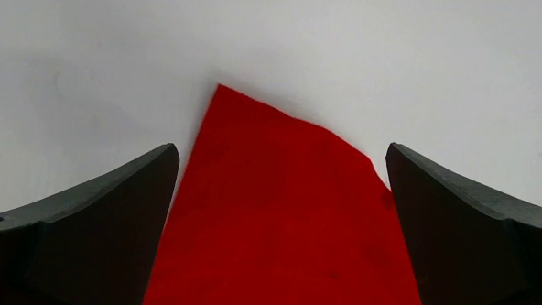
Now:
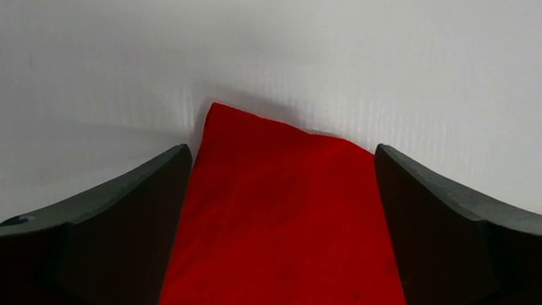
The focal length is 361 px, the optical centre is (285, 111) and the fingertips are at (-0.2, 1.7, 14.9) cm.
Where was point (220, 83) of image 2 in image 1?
[226, 72]
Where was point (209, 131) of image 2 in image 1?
[213, 106]
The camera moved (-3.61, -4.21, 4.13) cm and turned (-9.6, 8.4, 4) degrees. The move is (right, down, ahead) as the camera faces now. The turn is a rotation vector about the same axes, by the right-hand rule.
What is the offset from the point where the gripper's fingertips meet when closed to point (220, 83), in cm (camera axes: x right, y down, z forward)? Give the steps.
In image 1: (226, 72)
Lens distortion: small
With the camera's turn undone = (226, 72) rotated by (9.6, -8.4, -4) degrees = (162, 13)
Disparity in y = 13 - 83 = -70 px
Pixels from centre = 13 - 111 = -98 px
Depth = (focal length · move down - pixels from centre · move ahead) / disparity = (361 · (-4.21) - (-98) · 4.13) / (-70) = (-1519.81 - (-404.74)) / (-70) = -1115.07 / (-70) = 15.9 cm
Right of the camera = (x - centre x) · depth / focal length = (220 - 285) · 15.9 / 361 = -2.9 cm
Down from the camera = (y - centre y) · depth / focal length = (83 - 111) · 15.9 / 361 = -1.2 cm
Offset = (right, down, depth) - fingertips = (-2.9, -1.2, 15.9) - (-0.2, 1.7, 14.9) = (-2.7, -2.9, 1.0) cm
Is that point where the fingertips would close? no
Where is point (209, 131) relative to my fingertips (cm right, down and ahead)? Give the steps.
In image 1: (213, 106)
Lens distortion: small
With the camera's turn undone = (213, 106) rotated by (9.6, -8.4, -4) degrees = (152, 51)
Disparity in y = 51 - 131 = -80 px
Pixels from centre = 51 - 111 = -60 px
Depth = (focal length · move down - pixels from centre · move ahead) / disparity = (361 · (-4.21) - (-60) · 4.13) / (-80) = (-1519.81 - (-247.8)) / (-80) = -1272.01 / (-80) = 15.9 cm
Right of the camera = (x - centre x) · depth / focal length = (209 - 285) · 15.9 / 361 = -3.3 cm
Down from the camera = (y - centre y) · depth / focal length = (131 - 111) · 15.9 / 361 = 0.9 cm
Offset = (right, down, depth) - fingertips = (-3.3, 0.9, 15.9) - (-0.2, 1.7, 14.9) = (-3.1, -0.8, 1.0) cm
Is that point where the fingertips would close? maybe
